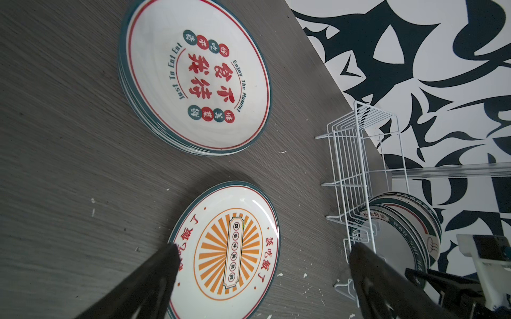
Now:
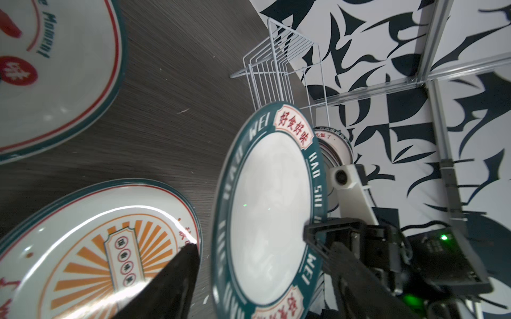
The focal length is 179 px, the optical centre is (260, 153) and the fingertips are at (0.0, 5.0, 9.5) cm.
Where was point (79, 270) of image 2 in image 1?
[216, 231]
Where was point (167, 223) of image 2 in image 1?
[260, 227]
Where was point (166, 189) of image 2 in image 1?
[266, 200]
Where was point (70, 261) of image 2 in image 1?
[214, 223]
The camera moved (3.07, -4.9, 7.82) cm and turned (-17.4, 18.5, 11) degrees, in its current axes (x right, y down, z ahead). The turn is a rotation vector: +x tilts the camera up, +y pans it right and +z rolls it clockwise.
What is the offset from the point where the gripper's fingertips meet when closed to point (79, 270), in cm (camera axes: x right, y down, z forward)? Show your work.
In image 1: (216, 231)
Lens distortion: small
With the camera's turn undone = (216, 231) rotated by (17.4, -18.5, -11) degrees = (167, 190)
Disparity in x = 167 - 79 = 88 px
Pixels from centre = 167 - 260 = -93 px
Depth = (focal length * move right - pixels from centre * move ahead) / disparity = (179 * 3.07 - (-93) * 7.82) / 88 = (549.53 - (-727.26)) / 88 = 1276.79 / 88 = 14.5 cm
Right of the camera ≈ -14.7 cm
Down from the camera ≈ 8.9 cm
From the fingertips = (right, down, depth) - fingertips = (-14.7, 8.9, 14.5) - (0.0, 5.0, 9.5) = (-14.7, 3.9, 5.0) cm
Between the fingers? no
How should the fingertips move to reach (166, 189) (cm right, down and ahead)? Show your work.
In image 1: (266, 200)
Lens distortion: small
With the camera's turn undone = (266, 200) rotated by (17.4, -18.5, -11) degrees = (211, 149)
Disparity in x = 211 - 166 = 45 px
Pixels from centre = 211 - 260 = -49 px
Depth = (focal length * move right - pixels from centre * move ahead) / disparity = (179 * 3.07 - (-49) * 7.82) / 45 = (549.53 - (-383.18)) / 45 = 932.71 / 45 = 20.7 cm
Right of the camera ≈ -10.9 cm
Down from the camera ≈ 3.9 cm
From the fingertips = (right, down, depth) - fingertips = (-10.9, 3.9, 20.7) - (0.0, 5.0, 9.5) = (-10.9, -1.1, 11.2) cm
Between the fingers? no
